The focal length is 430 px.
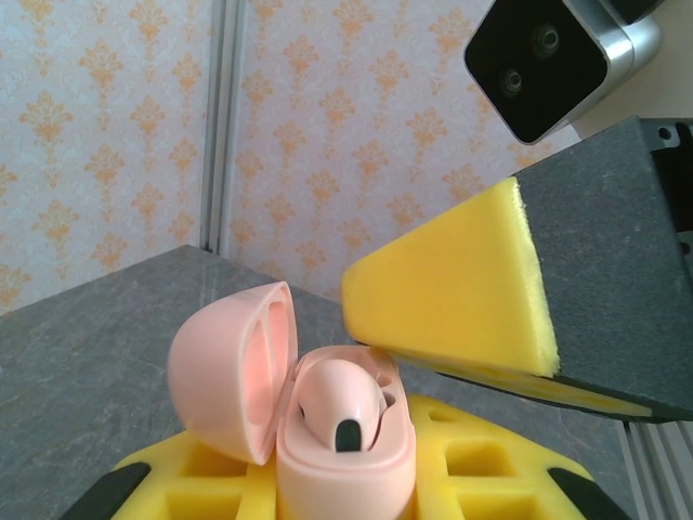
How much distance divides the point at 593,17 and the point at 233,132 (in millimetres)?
673

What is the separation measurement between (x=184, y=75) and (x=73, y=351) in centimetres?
41.6

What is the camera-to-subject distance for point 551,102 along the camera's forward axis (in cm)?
12.4

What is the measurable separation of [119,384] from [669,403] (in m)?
0.473

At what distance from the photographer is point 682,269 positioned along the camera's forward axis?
7.4 centimetres

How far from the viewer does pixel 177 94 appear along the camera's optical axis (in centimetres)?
63.0

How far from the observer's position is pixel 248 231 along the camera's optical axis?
776 mm

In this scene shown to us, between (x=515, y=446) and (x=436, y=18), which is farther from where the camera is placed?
(x=436, y=18)

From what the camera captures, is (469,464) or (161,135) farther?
(161,135)

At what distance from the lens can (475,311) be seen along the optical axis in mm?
72

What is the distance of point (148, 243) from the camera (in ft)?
2.220

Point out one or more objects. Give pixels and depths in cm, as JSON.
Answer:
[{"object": "pale pink charging case", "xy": [347, 449], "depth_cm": 5.5}]

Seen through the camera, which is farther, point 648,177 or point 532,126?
point 532,126

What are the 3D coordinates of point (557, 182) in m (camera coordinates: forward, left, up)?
(0.075, -0.038, 0.014)

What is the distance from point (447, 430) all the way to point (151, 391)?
0.435m

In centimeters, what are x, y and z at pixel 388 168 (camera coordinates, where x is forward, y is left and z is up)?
(63.7, -7.0, 13.8)

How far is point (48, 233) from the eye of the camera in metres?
0.519

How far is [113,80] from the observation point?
531 mm
